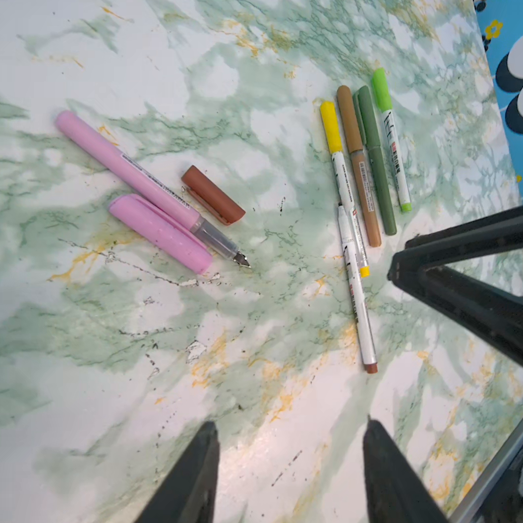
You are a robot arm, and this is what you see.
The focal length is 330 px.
<question>After a forward step of 8 in, would the gripper's fingertips sit beyond the loose brown cap at (x=212, y=194)?</question>
<answer>Yes.</answer>
<question>Along the camera's axes, how far is it from the loose brown cap at (x=212, y=194) to the uncapped pink pen at (x=148, y=187) in each of left/right, up/down and forward/back? Answer in inches. No need to be exact.</question>
<answer>Left: 1 in, then up: 0 in, then back: 1 in.</answer>
